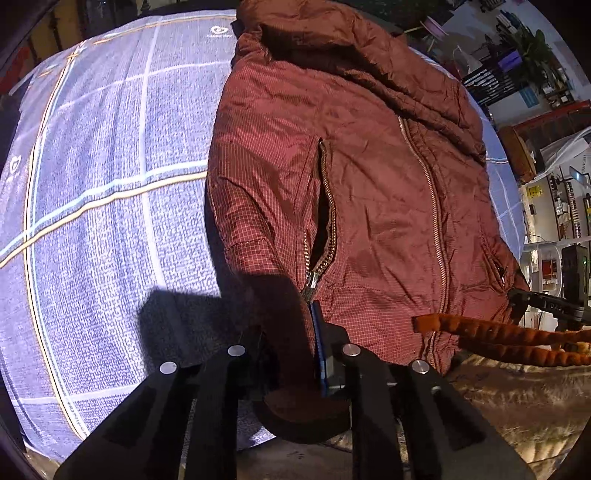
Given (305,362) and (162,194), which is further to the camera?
(162,194)

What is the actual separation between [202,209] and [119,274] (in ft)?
0.314

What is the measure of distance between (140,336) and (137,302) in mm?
29

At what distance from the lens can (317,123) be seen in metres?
0.215

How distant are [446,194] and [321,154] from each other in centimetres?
19.3

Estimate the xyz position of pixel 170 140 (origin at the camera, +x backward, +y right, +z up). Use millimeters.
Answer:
(-186, -124, 106)

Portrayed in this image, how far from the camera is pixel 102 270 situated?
0.145 m

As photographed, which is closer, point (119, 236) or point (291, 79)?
point (119, 236)

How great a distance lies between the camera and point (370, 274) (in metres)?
0.193

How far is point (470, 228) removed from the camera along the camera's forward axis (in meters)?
0.263

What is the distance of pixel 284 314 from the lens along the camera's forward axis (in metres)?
0.100

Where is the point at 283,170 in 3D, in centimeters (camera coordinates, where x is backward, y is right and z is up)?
(-18.6, -1.0, 6.4)

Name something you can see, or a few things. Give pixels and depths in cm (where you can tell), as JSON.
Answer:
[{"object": "orange coiled cable", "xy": [499, 336]}, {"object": "dark red quilted jacket", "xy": [369, 185], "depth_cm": 21.7}, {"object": "blue checked bedspread", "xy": [111, 185], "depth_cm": 15.8}]

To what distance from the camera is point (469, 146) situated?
1.046 feet

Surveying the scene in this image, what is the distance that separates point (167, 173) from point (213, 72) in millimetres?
162

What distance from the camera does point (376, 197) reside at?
0.217 metres

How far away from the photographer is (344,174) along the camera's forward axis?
0.209 m
